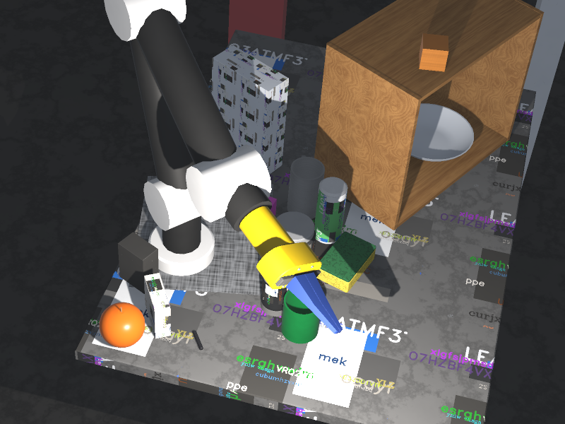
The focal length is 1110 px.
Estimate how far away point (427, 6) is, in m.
2.133
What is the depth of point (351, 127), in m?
2.096
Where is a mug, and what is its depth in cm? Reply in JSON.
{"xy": [305, 185], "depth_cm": 210.2}
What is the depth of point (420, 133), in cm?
235.1
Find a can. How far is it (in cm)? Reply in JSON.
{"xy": [330, 210], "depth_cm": 205.6}
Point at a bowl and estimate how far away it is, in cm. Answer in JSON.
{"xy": [441, 134], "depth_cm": 235.3}
